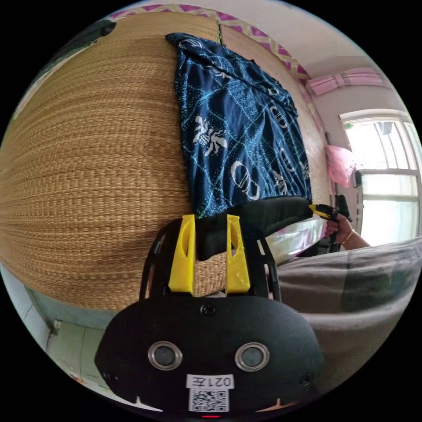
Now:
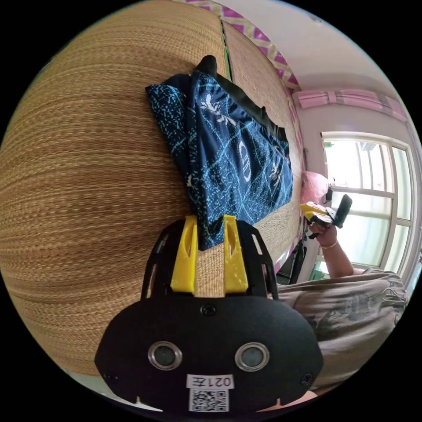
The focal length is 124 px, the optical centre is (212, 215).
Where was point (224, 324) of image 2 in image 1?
on the gripper
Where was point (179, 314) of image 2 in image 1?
on the gripper
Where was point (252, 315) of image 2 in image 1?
on the gripper
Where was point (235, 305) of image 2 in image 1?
on the gripper
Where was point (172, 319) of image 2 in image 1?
on the gripper
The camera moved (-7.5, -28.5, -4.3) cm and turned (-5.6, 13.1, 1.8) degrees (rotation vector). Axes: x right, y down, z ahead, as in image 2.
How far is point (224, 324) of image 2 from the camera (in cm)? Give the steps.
In image 1: it moves with the camera, so can't triangulate
Depth by eye ≈ 4.1 cm
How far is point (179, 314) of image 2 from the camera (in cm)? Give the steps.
In image 1: it moves with the camera, so can't triangulate
Depth by eye ≈ 4.4 cm
